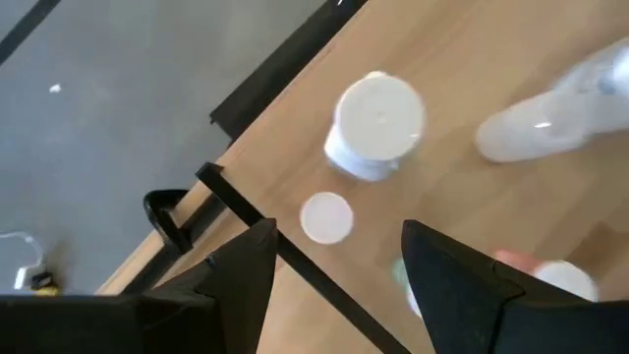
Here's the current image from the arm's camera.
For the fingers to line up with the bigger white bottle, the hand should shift 10 cm to the right.
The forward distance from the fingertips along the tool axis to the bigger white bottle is 8 cm.
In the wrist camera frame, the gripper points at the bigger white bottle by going up.
